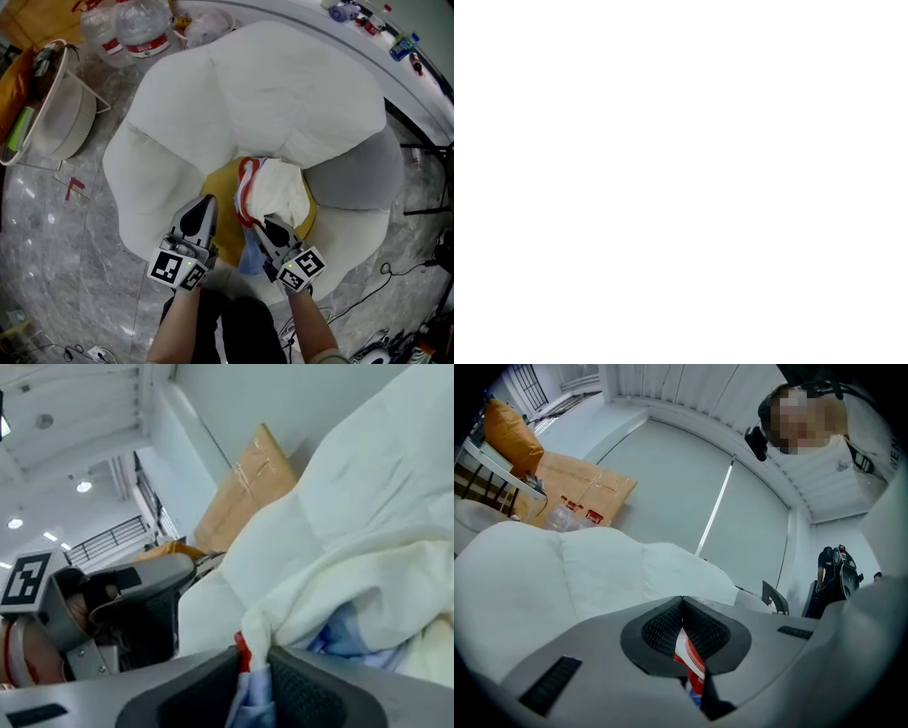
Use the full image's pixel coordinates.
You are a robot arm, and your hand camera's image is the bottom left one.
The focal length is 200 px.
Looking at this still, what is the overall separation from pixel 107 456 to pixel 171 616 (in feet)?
11.86

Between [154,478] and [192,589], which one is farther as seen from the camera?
[154,478]

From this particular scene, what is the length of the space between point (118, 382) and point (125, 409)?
19.64 inches

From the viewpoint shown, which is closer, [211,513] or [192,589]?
[192,589]

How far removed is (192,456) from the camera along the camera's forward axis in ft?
7.06

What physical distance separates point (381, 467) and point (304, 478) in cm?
18.9

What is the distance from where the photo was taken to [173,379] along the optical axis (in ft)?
7.04

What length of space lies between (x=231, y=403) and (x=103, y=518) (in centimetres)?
651.2

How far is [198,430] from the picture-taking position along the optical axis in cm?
207.9

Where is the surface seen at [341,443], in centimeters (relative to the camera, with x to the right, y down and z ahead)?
(20.9, -19.4, 31.9)

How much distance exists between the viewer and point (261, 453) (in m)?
1.23

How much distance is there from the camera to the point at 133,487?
6.62 m

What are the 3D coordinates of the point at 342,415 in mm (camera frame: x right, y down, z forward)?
(636, -744, 921)

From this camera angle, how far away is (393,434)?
21.9cm

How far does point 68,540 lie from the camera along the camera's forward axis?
20.117ft

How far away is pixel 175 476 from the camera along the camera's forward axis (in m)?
2.84

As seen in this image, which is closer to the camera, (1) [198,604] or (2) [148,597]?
(2) [148,597]
